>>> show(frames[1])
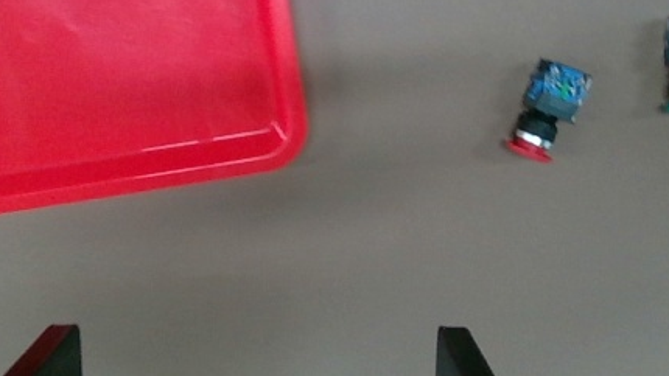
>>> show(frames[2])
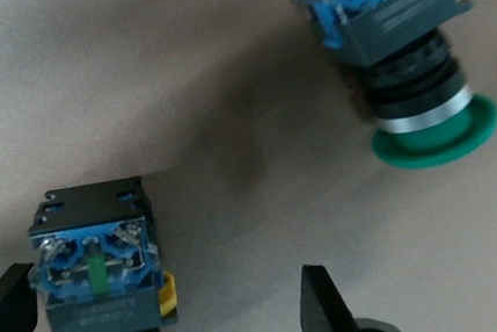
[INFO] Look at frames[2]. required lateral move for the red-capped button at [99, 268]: Left
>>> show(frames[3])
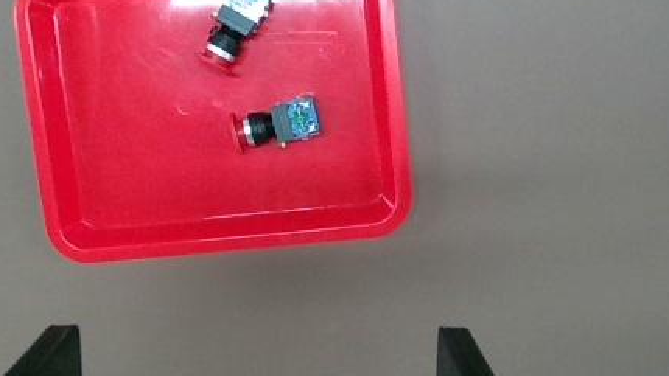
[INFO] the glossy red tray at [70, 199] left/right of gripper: Left
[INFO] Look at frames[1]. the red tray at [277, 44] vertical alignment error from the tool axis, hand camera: Up 88 mm
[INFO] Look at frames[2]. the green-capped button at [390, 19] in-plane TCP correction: Right 63 mm, up 89 mm
